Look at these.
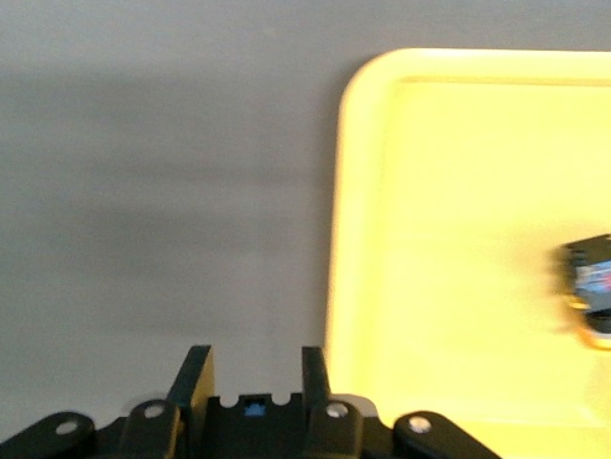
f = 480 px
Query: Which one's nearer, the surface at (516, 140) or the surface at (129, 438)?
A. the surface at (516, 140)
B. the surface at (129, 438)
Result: B. the surface at (129, 438)
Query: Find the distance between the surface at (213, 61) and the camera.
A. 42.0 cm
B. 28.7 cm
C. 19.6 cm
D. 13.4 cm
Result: B. 28.7 cm
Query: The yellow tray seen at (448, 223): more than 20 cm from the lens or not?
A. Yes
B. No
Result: A. Yes
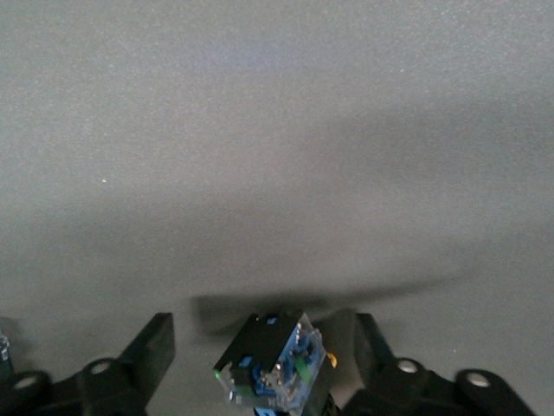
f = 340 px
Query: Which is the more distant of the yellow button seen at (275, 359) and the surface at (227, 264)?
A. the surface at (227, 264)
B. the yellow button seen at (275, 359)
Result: A. the surface at (227, 264)
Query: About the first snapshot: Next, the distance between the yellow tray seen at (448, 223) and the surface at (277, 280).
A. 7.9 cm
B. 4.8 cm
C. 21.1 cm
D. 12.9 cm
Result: D. 12.9 cm
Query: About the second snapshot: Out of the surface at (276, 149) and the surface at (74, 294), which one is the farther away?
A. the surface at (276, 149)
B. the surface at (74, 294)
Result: B. the surface at (74, 294)
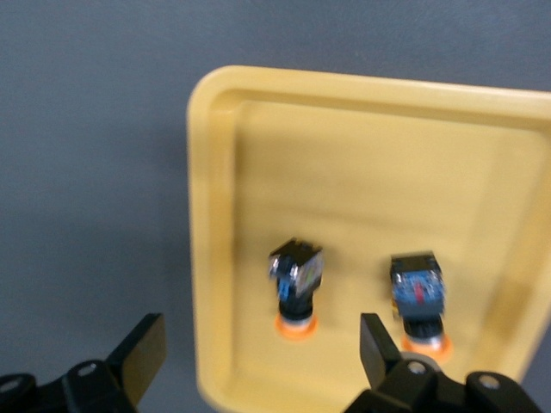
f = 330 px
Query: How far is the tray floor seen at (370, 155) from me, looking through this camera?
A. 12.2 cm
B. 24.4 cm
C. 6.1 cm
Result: B. 24.4 cm
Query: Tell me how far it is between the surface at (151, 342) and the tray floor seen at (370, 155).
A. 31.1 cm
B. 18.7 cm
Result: B. 18.7 cm
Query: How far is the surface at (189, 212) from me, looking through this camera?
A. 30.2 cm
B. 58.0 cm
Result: A. 30.2 cm
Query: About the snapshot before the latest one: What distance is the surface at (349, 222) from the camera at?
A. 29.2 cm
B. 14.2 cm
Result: B. 14.2 cm
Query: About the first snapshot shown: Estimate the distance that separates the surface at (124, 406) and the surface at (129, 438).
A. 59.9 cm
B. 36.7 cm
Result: B. 36.7 cm
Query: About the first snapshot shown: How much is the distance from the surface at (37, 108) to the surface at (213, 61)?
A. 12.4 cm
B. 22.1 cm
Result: A. 12.4 cm
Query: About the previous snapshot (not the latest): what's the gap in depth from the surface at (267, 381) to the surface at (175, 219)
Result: 2.3 cm.
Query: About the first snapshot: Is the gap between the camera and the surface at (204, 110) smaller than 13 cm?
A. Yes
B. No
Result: B. No
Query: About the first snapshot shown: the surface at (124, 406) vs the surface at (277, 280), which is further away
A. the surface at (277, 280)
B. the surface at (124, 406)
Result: B. the surface at (124, 406)
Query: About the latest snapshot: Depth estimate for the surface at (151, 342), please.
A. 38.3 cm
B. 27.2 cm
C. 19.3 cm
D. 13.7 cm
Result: D. 13.7 cm
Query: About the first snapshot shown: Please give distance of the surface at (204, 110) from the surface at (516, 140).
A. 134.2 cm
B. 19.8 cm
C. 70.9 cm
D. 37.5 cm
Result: B. 19.8 cm
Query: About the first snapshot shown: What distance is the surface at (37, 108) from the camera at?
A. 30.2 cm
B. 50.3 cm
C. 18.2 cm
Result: A. 30.2 cm
